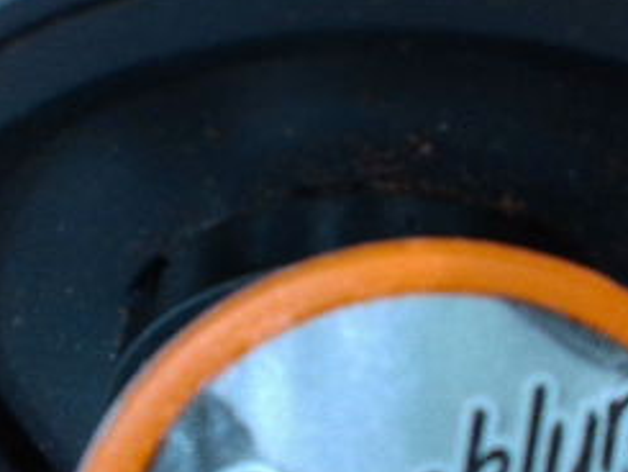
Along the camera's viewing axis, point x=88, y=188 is 7.5 cm out.
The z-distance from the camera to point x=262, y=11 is 5.3 cm.
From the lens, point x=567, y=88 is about 6.4 cm away.
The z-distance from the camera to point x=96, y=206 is 7.7 cm.
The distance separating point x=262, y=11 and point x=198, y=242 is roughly 3.1 cm.
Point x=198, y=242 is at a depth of 7.8 cm.
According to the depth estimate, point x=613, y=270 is 7.8 cm from the camera.
